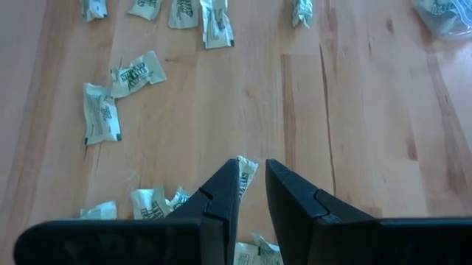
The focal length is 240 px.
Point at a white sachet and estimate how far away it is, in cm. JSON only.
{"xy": [100, 111], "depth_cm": 22.1}
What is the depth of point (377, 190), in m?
0.221
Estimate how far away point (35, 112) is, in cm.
22.5
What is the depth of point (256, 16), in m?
0.265
